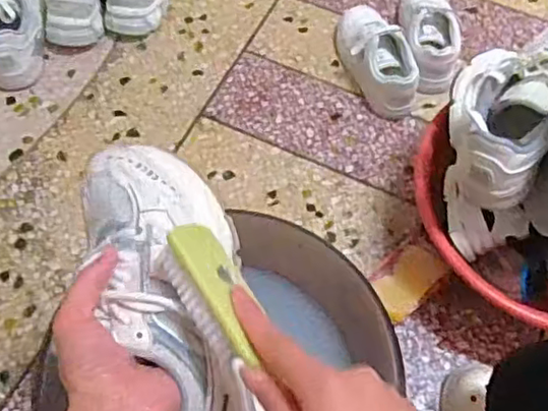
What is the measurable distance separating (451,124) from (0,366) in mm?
672

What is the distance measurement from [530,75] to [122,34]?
72.0 cm

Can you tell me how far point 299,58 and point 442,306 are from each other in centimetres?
49.6

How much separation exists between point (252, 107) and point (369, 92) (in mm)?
197

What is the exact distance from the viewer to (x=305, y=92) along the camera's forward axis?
1.073 m

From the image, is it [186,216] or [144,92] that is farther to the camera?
[144,92]

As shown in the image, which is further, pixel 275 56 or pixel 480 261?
pixel 275 56

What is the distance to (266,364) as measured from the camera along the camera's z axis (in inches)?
14.09

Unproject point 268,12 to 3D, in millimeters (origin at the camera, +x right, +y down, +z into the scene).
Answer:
(-9, -356, 1170)

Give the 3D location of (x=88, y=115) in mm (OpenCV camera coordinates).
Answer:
(-307, -150, 1060)

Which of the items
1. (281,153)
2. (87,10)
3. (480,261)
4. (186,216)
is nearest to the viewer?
(186,216)

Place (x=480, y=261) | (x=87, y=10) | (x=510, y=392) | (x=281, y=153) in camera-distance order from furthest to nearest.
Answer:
(x=87, y=10) → (x=281, y=153) → (x=480, y=261) → (x=510, y=392)

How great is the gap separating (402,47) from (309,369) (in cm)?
80.4

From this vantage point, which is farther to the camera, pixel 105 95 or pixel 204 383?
pixel 105 95

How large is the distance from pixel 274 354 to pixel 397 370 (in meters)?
0.369

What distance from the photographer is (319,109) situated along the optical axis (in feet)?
3.453

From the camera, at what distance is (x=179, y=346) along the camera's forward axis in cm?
41.4

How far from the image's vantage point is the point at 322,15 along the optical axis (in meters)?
1.168

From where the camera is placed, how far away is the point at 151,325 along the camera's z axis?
41.2cm

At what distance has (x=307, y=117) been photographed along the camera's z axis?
1042mm

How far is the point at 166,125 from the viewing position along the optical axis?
1.042m

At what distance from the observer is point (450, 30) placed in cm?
105.6

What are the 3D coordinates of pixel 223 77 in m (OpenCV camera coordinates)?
(-0.087, -0.220, 1.096)
